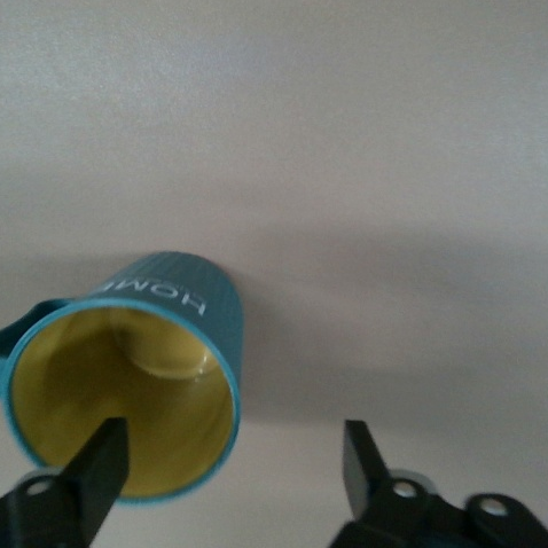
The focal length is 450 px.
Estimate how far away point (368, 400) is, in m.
0.263
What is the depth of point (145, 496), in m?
0.166
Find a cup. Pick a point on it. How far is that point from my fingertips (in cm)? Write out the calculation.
Where the fingertips would meet: pixel (239, 436), depth ≈ 16.4 cm
Cup: pixel (142, 350), depth ≈ 25.1 cm
Ahead = object depth - fingertip depth = 25.1 - 16.4 = 8.7 cm
Right of the fingertips ≈ -6.1 cm
Down from the fingertips ≈ -1.7 cm
Straight-line distance = √(ahead² + right² + down²) = √(8.7² + (-6.1)² + (-1.7)²) = 10.8 cm
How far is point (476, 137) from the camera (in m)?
0.226
